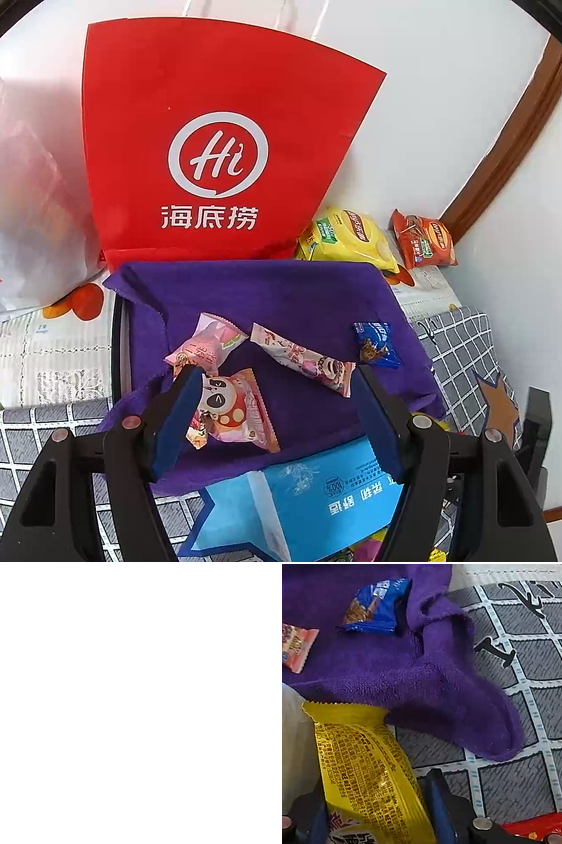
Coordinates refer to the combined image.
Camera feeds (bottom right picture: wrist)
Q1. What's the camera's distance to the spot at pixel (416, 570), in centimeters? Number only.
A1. 19.0

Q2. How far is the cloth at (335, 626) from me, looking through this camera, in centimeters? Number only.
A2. 18.4

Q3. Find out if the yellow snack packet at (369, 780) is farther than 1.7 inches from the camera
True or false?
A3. True

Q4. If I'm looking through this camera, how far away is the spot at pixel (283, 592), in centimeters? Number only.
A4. 24.2

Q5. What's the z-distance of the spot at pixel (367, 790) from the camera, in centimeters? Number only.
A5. 9.2

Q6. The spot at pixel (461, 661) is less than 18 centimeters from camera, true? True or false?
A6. True

